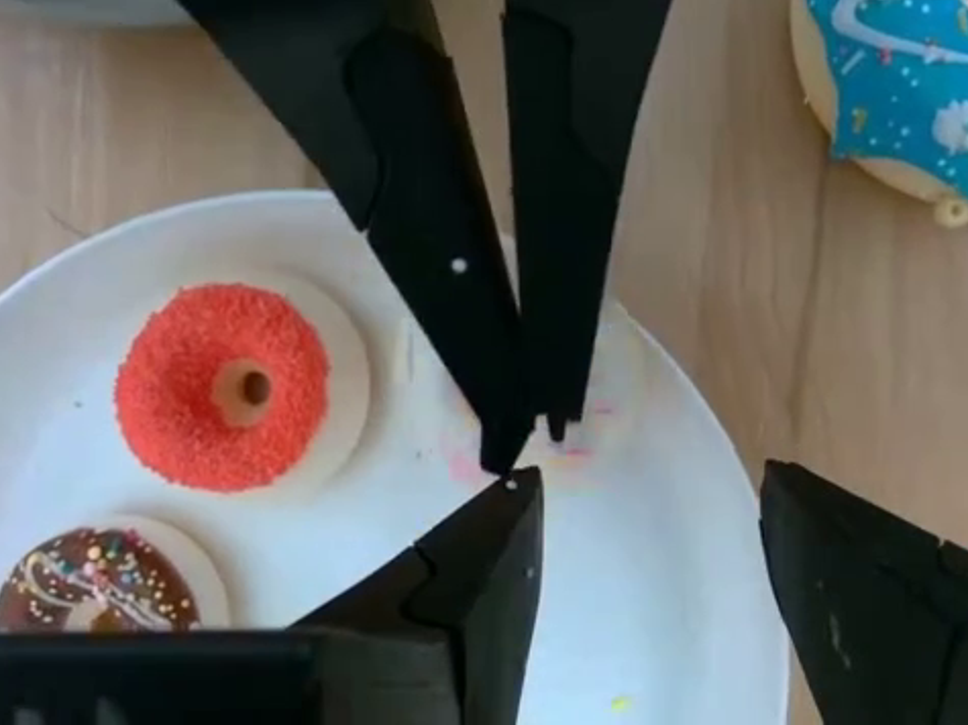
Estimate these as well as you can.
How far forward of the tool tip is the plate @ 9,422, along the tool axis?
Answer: approx. 3 cm
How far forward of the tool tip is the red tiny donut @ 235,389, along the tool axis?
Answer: approx. 3 cm
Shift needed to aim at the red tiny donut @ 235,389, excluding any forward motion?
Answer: left: 8 cm, up: 0 cm
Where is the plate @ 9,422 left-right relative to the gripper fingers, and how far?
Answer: left: 14 cm
